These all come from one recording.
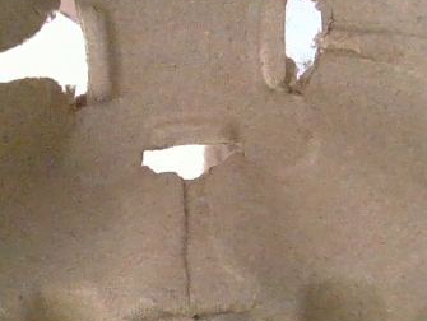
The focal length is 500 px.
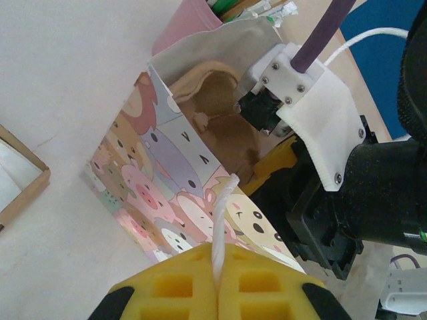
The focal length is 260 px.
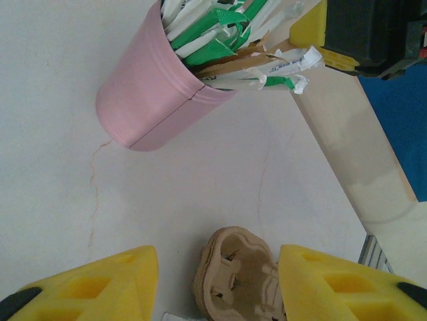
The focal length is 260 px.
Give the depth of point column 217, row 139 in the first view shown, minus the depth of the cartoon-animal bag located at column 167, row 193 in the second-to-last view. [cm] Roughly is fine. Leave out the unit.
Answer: -11
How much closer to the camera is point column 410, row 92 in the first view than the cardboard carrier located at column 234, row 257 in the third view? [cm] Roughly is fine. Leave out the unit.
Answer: 26
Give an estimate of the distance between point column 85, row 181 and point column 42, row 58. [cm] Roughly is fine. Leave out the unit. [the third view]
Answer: 14
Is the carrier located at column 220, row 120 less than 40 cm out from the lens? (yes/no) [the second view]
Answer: Yes
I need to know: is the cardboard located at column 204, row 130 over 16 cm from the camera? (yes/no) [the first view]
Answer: No
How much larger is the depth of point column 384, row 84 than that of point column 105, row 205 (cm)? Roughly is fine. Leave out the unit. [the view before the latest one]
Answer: 30
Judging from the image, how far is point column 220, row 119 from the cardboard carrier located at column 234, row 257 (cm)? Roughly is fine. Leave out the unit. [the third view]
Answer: 21
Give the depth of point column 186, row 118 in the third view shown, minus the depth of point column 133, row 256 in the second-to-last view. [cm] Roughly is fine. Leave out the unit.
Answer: -10
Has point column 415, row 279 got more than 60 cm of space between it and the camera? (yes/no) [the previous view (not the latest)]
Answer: No
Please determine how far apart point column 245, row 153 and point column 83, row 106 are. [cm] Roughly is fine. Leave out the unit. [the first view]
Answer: 3
